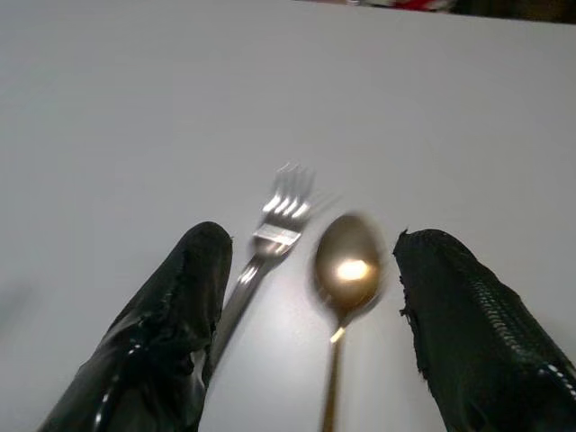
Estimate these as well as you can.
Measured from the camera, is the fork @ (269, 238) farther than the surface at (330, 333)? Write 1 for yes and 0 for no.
1
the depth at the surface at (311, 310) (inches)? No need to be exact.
About 7 in from the camera.
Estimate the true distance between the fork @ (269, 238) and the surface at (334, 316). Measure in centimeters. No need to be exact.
Straight line: 6 cm.
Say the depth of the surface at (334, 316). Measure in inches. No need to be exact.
About 7 in from the camera.
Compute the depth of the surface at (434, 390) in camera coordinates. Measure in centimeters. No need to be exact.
It's 8 cm away.
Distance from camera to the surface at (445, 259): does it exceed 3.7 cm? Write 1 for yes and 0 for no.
1
